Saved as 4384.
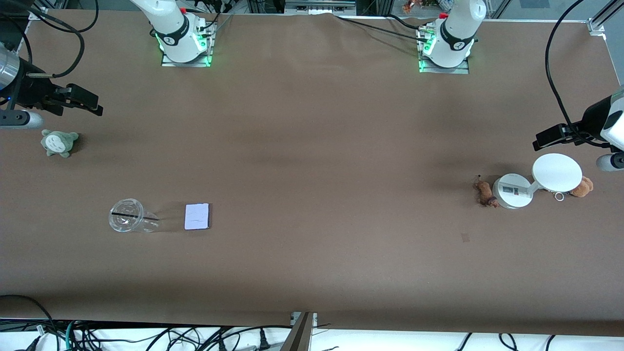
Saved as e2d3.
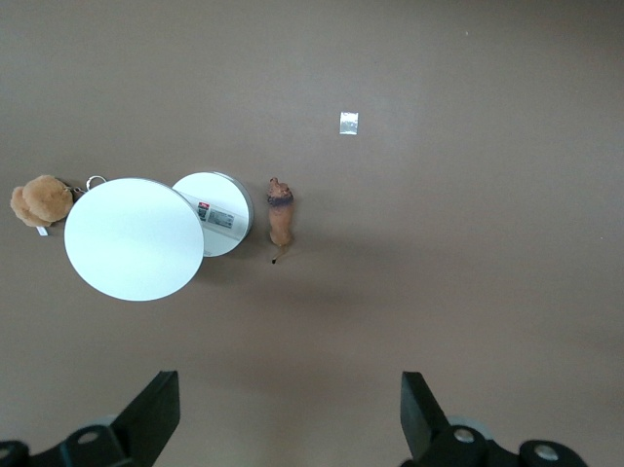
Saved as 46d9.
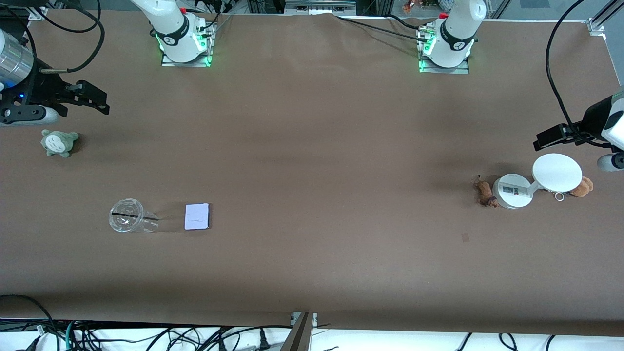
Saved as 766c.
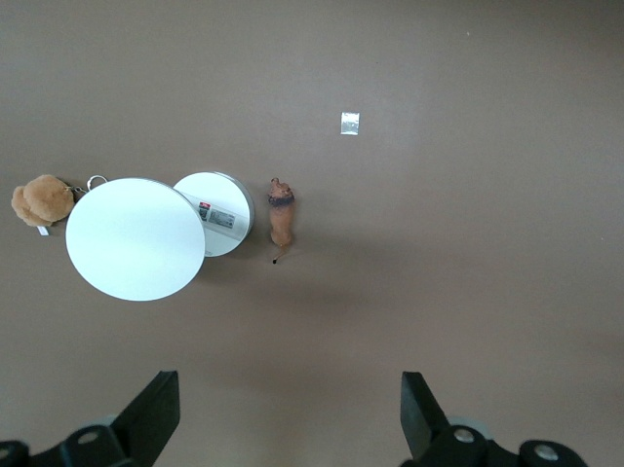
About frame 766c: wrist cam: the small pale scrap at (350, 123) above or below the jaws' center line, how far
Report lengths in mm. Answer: Up by 190 mm.
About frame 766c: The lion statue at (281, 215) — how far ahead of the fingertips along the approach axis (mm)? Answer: 344 mm.
